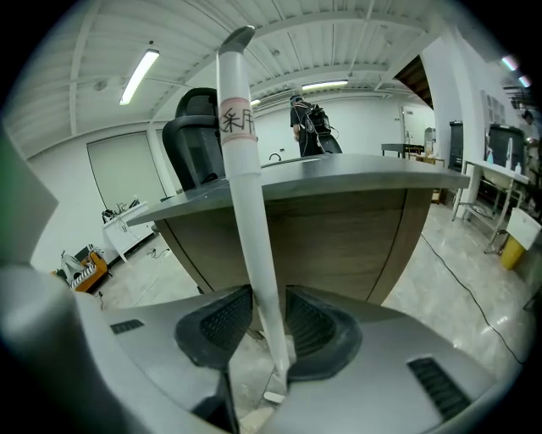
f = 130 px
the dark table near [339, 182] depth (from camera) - 0.070 metres
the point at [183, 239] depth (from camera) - 0.216 metres
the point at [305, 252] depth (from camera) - 0.168 metres
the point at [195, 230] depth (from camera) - 0.192 metres
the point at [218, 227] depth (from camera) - 0.177 metres
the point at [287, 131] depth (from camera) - 3.816 metres
